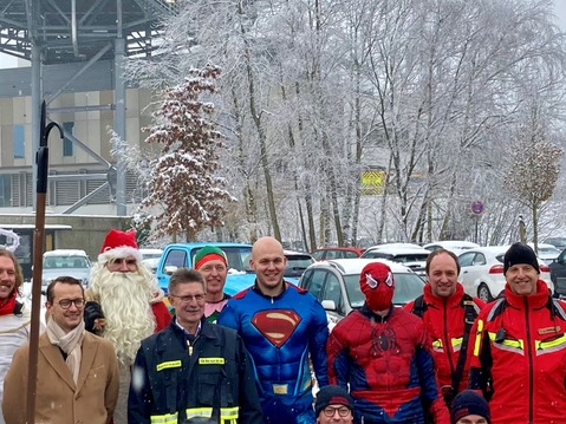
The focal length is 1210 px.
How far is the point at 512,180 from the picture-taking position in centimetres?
3772

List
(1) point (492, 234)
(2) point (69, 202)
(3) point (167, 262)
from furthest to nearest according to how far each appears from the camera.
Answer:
(2) point (69, 202) → (1) point (492, 234) → (3) point (167, 262)

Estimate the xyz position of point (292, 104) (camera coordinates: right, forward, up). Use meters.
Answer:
(0.22, 33.73, 2.91)

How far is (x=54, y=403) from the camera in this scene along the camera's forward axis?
18.7ft

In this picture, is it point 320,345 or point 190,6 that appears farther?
point 190,6

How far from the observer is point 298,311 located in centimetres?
672

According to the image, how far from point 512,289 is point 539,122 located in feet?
105

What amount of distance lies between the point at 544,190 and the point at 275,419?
31.8 meters

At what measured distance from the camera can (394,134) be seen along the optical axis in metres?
35.0

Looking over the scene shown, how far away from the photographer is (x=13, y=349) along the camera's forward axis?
604cm

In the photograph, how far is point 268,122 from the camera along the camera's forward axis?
3424 centimetres

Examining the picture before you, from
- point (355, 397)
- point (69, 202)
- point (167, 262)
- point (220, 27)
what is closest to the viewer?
point (355, 397)

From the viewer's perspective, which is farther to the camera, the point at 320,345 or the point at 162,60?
the point at 162,60

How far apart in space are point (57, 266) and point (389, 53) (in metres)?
11.1

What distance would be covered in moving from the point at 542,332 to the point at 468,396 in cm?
87

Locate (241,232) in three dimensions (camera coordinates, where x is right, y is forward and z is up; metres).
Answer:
(-1.28, 37.81, -0.62)

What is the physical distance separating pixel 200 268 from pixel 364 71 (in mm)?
28316

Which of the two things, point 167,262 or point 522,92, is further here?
point 522,92

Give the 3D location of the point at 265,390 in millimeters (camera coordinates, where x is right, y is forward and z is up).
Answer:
(-94, 6631, -975)

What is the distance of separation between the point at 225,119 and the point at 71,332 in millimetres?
29373

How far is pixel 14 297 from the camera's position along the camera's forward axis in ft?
20.2

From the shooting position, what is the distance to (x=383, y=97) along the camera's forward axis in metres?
34.8

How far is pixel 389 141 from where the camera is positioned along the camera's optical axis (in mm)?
35052
